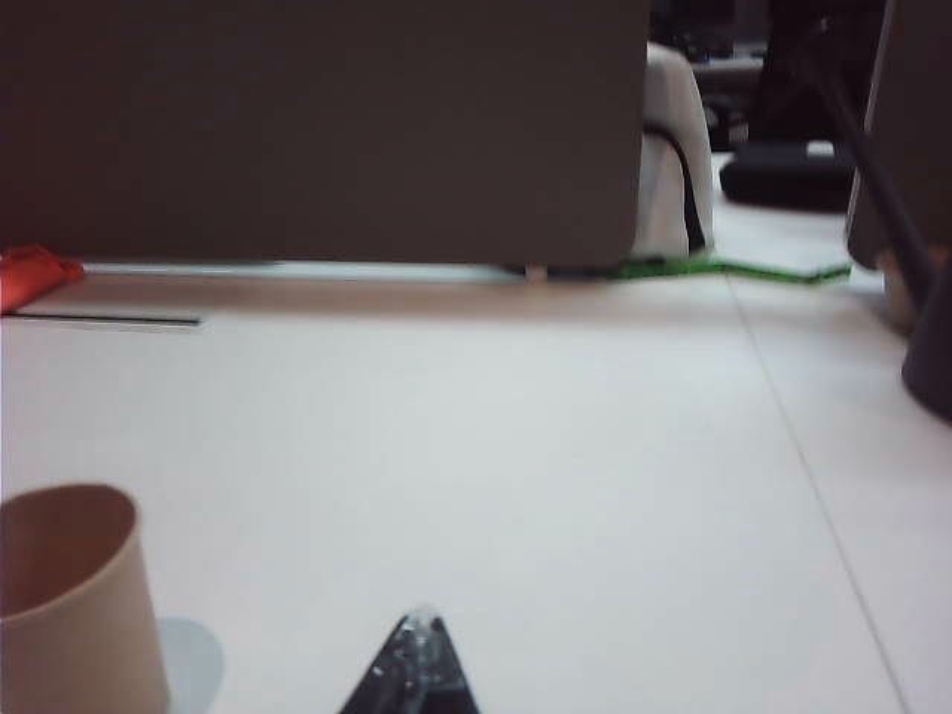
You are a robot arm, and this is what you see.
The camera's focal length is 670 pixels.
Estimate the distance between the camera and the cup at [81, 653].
242 mm

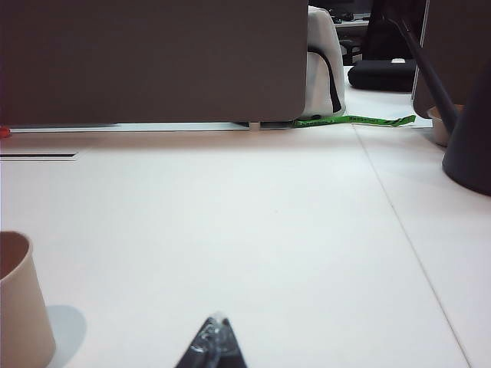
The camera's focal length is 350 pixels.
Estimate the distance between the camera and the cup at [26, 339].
241 mm

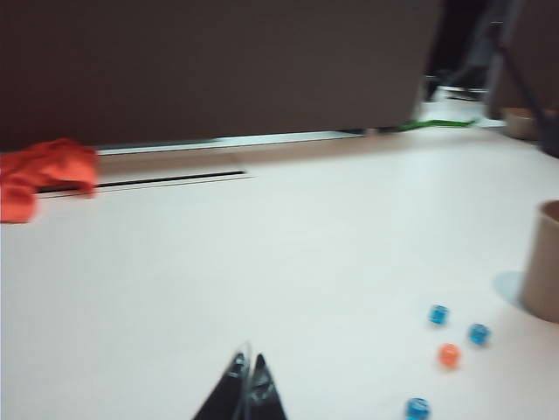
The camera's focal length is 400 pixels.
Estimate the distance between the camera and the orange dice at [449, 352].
300 mm

